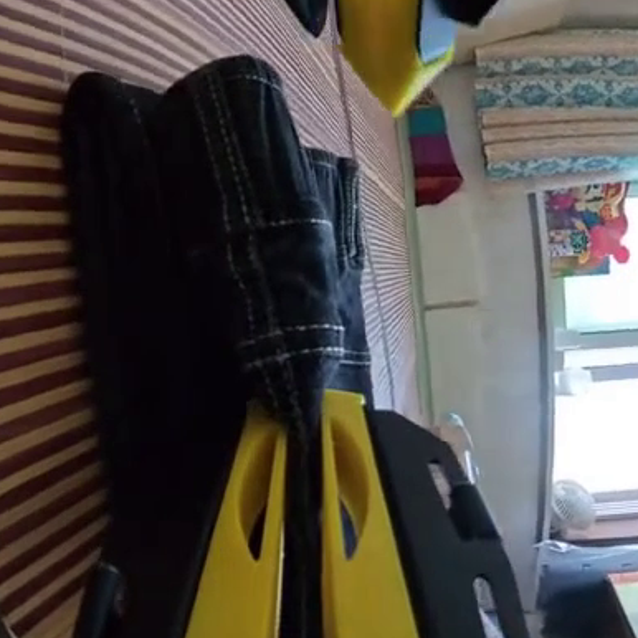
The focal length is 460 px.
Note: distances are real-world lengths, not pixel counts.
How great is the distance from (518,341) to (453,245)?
2.137ft

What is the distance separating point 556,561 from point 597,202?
6.899ft

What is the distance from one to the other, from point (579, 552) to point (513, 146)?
227.1 centimetres

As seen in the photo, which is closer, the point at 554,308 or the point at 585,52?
the point at 585,52

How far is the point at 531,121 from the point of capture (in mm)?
2208

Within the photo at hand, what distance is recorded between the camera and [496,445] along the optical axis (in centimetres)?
258.7

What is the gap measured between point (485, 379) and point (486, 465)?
1.729 ft

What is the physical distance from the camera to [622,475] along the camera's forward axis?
8.550 feet

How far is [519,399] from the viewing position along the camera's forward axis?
2.546 m

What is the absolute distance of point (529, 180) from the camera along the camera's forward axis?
2357 millimetres

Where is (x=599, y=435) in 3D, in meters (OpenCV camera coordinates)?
(1.825, 0.684, 2.638)

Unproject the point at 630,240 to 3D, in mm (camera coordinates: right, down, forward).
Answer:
(1901, -551, 2516)

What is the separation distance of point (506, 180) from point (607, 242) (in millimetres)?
756

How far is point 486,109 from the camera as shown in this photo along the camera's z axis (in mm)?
2264

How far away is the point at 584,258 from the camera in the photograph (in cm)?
254.3

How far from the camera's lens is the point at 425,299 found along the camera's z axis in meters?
2.633

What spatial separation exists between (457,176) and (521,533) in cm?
216.8

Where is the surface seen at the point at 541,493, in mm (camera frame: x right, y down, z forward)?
(1376, 1014, 2519)

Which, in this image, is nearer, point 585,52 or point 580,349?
point 585,52

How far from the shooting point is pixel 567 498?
2.544 meters
